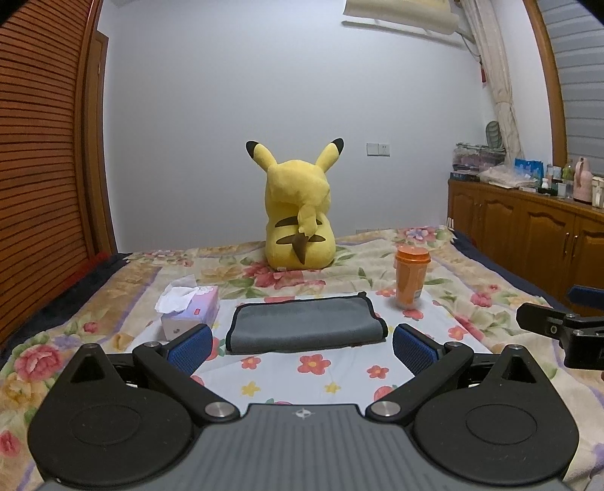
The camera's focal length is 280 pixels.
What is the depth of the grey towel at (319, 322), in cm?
56.9
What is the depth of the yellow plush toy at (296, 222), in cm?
91.4
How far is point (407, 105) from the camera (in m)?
1.725
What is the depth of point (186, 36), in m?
1.383
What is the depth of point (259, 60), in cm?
153.4
